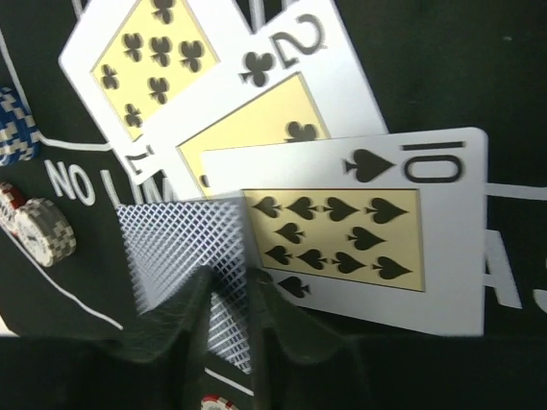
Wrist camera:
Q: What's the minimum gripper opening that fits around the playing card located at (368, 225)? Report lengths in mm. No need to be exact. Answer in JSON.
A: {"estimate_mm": 71}
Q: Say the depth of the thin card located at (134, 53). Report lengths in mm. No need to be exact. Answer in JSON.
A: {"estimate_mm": 134}
